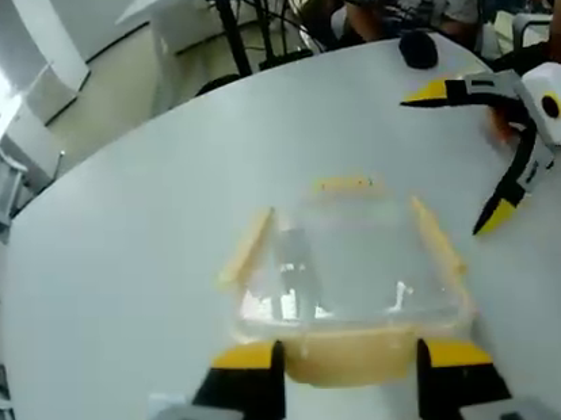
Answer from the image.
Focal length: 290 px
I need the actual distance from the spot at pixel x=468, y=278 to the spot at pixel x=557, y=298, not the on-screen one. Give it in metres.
Around 0.116 m, point to point.

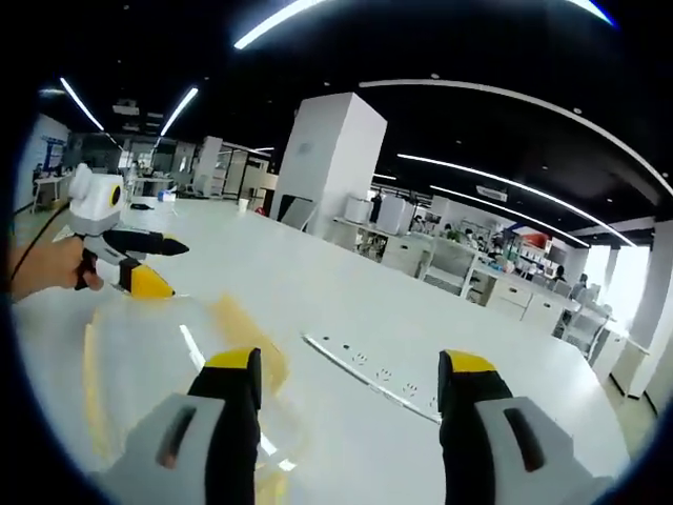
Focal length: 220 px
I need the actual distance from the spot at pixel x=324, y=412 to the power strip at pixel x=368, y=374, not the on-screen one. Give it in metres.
Around 0.092 m, point to point.

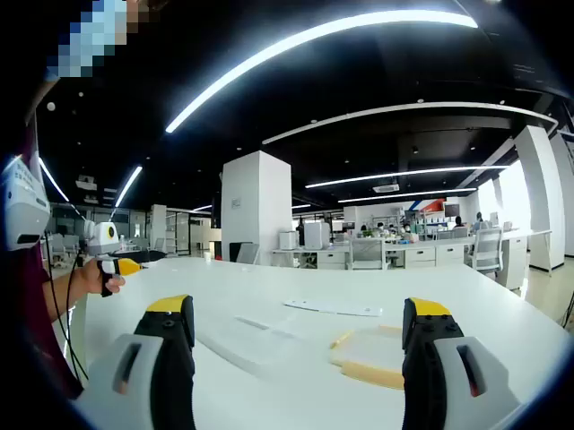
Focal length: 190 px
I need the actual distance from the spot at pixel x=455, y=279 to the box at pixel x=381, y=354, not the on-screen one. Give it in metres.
Around 0.556 m, point to point.

